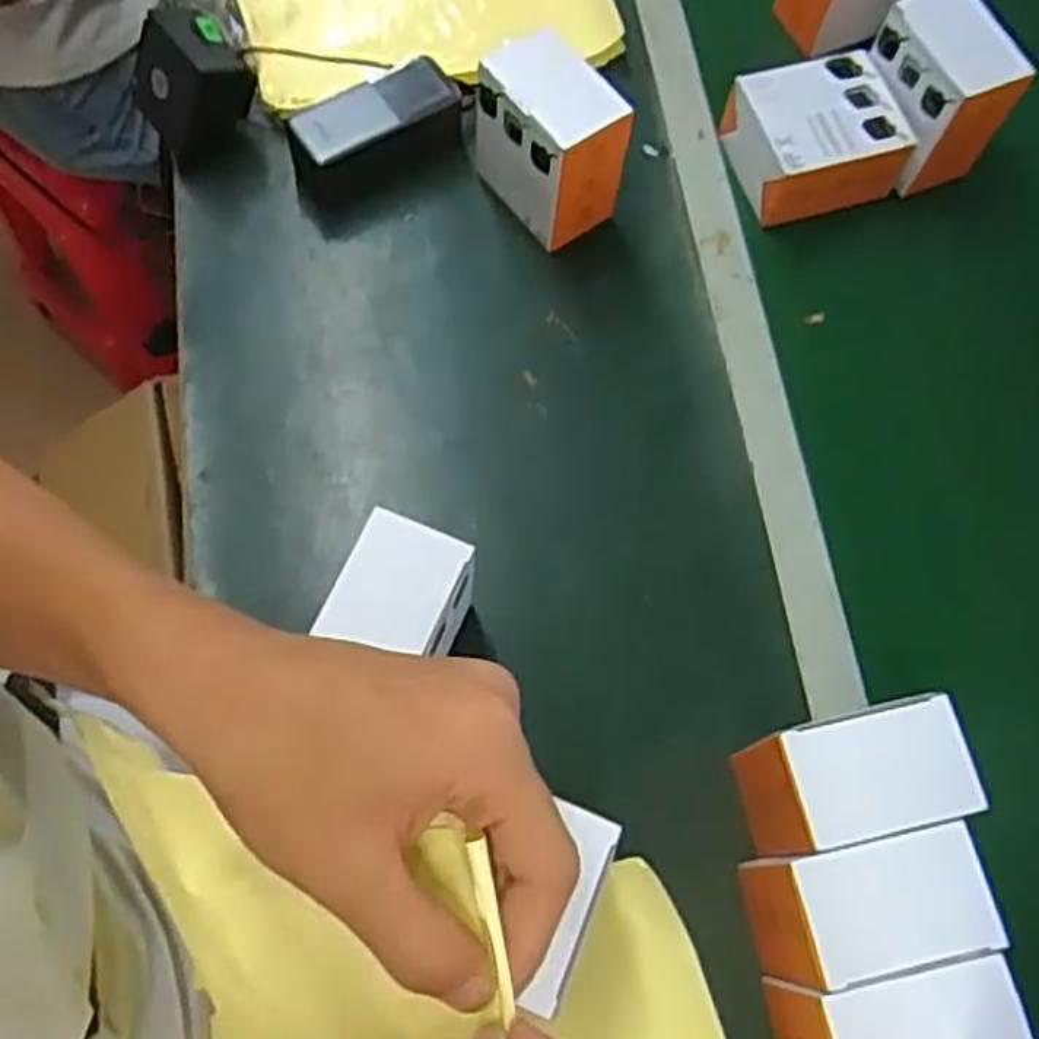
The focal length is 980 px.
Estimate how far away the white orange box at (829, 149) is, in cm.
76.8
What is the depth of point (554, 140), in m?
0.682
